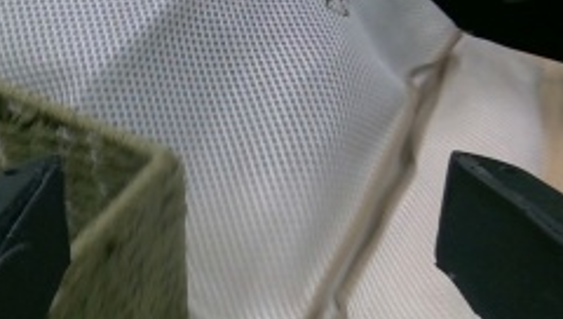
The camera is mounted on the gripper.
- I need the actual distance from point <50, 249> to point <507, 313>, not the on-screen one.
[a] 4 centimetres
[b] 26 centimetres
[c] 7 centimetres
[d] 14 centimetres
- [c] 7 centimetres
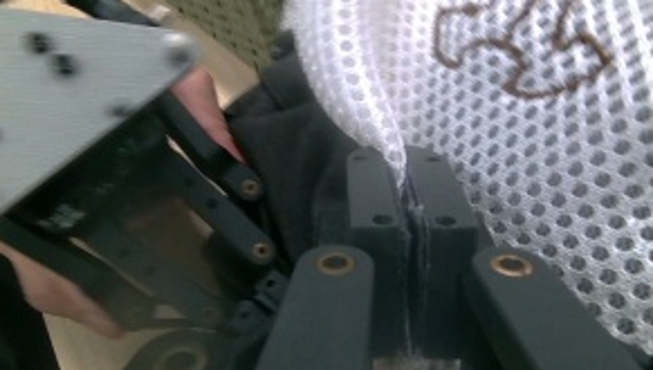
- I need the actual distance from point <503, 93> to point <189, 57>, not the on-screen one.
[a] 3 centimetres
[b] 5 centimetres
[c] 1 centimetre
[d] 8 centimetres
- [d] 8 centimetres
